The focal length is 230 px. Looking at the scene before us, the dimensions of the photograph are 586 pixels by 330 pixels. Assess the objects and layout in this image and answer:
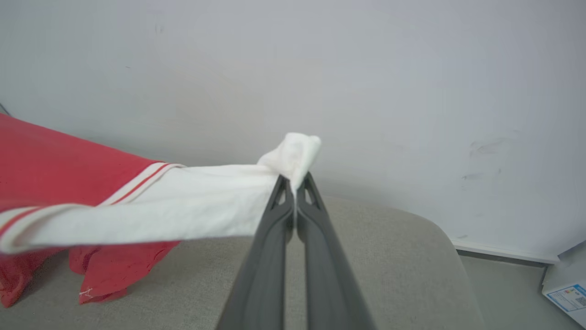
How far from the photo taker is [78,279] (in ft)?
1.006

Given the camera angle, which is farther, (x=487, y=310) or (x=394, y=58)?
(x=487, y=310)

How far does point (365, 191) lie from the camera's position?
2.124 feet

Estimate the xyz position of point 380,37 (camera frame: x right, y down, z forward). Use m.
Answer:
(0.158, -0.223, 0.393)

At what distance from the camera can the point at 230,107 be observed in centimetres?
52.0

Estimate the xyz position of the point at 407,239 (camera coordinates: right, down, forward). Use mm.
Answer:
(225, 148, 431)

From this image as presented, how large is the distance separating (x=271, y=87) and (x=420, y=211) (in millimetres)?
566

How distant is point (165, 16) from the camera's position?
0.412 meters

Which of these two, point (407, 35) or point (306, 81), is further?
point (306, 81)

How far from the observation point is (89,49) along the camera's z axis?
47.0 centimetres

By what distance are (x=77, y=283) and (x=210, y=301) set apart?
0.637ft

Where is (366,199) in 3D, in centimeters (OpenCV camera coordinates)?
(22.3, 10.7, 66.4)

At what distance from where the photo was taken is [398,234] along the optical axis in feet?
1.428

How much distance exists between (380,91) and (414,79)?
0.212 ft

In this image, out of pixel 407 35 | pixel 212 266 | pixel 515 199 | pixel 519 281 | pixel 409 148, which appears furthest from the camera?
pixel 519 281

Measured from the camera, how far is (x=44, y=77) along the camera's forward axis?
0.534m

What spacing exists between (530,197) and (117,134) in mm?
1168

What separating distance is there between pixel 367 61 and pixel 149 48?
17.29 inches

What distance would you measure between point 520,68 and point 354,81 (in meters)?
0.306

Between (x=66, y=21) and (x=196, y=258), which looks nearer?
(x=196, y=258)

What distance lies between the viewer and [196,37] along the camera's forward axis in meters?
0.429

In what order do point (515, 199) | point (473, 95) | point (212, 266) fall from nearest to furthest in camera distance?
1. point (212, 266)
2. point (473, 95)
3. point (515, 199)

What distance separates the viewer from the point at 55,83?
1.780 ft
